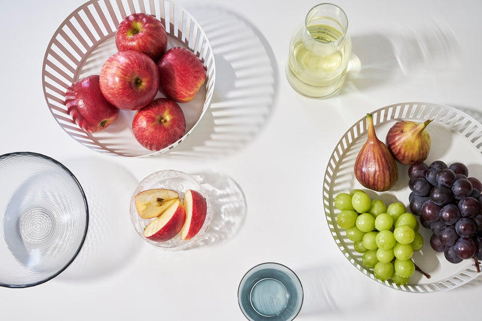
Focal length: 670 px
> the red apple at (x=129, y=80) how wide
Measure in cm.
7.7 centimetres.
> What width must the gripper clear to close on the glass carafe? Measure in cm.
8.2 centimetres.
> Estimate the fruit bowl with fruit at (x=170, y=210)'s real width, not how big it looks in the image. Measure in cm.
11.3 centimetres.
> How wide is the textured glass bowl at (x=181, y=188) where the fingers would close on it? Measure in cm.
10.9 centimetres.
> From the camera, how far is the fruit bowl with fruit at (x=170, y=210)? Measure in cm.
88.5 centimetres.
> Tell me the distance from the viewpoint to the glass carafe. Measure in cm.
89.0 centimetres.
